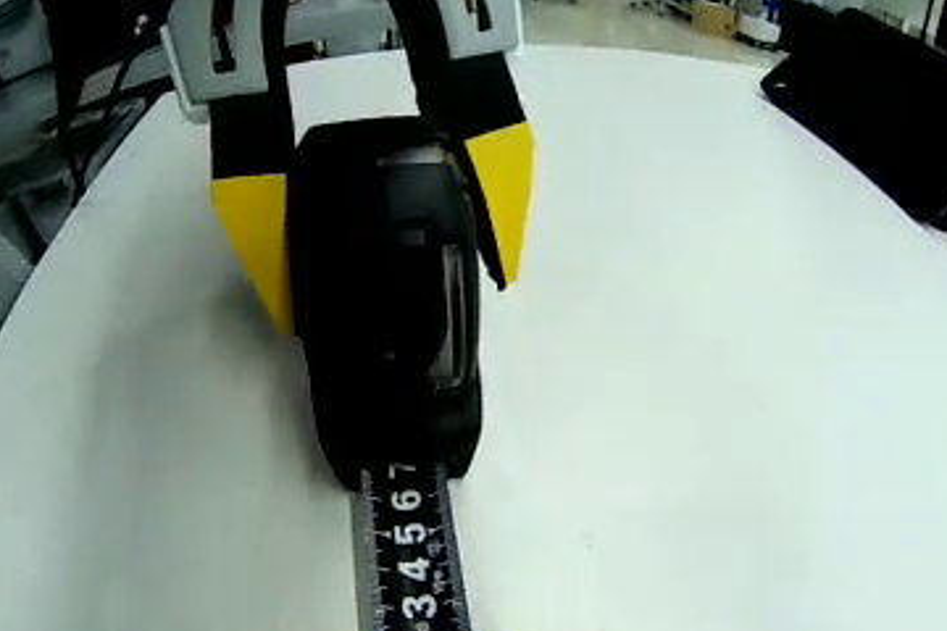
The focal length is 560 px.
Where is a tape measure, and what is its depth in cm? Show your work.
Location: (403, 514)
Edges: (366, 607), (463, 594)
Apparent size = sqrt((463 - 366)^2 + (607 - 594)^2) = 98 px
Physical size ≈ 2.3 cm
Distance from the camera = focal length * physical size / apparent size = 560 * 2.3 / 98 = 13.1 cm
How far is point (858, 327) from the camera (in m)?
0.197
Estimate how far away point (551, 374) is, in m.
0.186
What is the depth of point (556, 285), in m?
0.217
